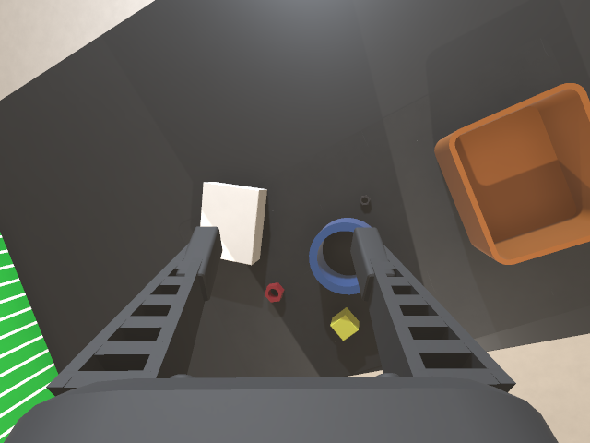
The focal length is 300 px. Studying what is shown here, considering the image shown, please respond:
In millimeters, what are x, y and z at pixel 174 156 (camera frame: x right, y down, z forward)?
(-198, -107, 493)

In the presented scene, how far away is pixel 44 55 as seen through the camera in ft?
4.95

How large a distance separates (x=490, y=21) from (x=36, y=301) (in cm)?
90.4

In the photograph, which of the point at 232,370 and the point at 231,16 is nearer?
the point at 231,16

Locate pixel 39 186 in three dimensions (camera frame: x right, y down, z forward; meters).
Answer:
(-0.487, -0.066, 0.570)

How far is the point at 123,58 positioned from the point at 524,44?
575mm

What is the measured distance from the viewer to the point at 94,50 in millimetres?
501

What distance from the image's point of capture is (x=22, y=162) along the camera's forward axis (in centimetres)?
57.2

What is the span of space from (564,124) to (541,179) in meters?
0.07

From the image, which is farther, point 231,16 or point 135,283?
point 135,283

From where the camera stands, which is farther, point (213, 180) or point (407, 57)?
point (213, 180)

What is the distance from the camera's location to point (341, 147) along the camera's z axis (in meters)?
0.43

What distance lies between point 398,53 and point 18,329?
829 mm

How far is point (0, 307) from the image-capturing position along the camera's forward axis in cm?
57.3

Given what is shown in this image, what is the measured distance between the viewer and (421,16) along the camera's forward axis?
38.2cm

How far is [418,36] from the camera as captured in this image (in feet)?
1.27

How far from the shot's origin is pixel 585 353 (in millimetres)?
1116
